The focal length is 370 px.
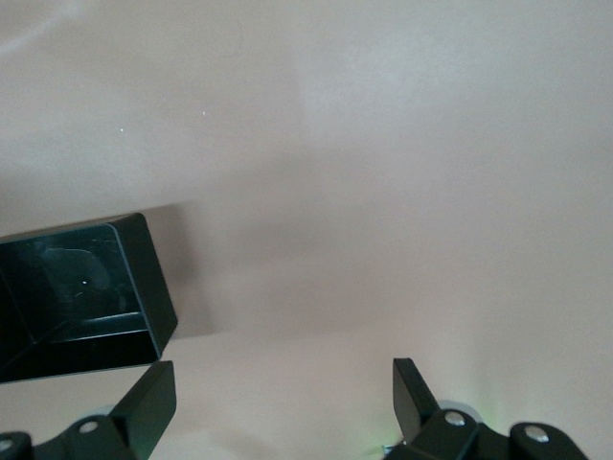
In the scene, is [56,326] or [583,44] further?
[56,326]

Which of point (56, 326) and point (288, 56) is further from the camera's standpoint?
point (56, 326)

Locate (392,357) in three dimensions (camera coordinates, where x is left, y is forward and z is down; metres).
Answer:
(-0.154, 0.683, 0.234)

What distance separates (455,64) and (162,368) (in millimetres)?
557

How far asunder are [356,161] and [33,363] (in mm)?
669

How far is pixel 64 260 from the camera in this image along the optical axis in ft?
2.18

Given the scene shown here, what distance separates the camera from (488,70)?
1.740 feet

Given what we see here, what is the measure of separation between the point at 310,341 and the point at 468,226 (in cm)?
34.4

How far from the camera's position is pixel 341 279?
64.5 cm

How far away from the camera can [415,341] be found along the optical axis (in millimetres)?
671

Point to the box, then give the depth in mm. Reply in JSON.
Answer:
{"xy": [81, 307], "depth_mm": 692}

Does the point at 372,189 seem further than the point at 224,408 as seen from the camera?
No

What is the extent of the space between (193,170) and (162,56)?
17.6 cm

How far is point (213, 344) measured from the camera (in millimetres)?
705

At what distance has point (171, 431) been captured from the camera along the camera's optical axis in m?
0.78

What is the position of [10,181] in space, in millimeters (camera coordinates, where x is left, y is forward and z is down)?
(517, 635, -86)

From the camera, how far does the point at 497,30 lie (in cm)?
51.4

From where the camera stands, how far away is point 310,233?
0.62 m
